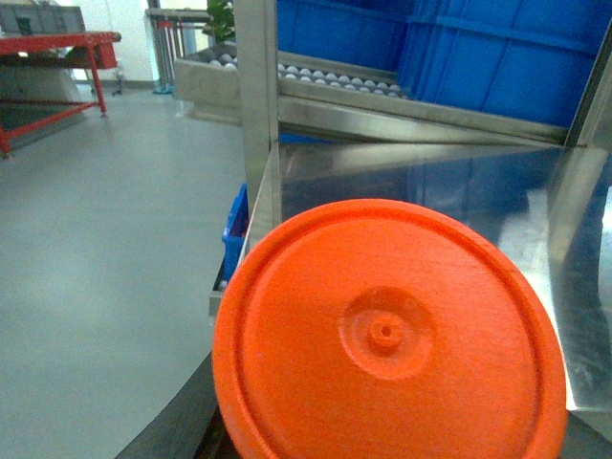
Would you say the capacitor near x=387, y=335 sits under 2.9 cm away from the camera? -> No.
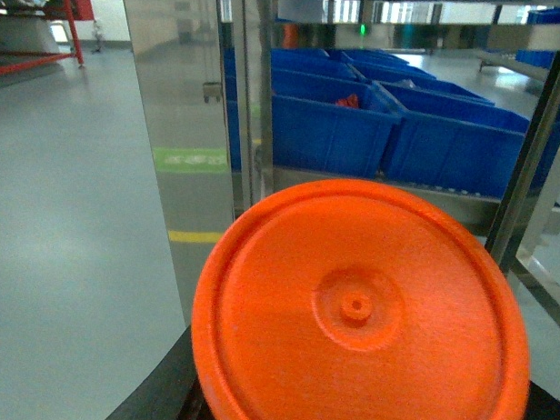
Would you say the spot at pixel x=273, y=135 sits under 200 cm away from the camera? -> Yes.
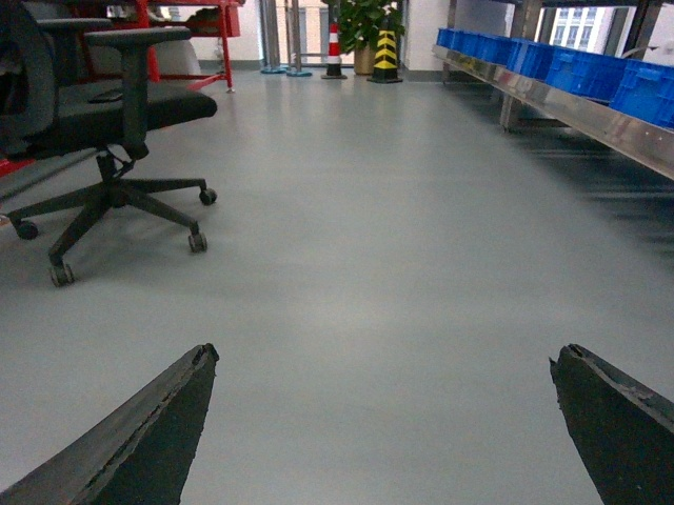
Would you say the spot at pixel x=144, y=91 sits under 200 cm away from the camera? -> Yes.
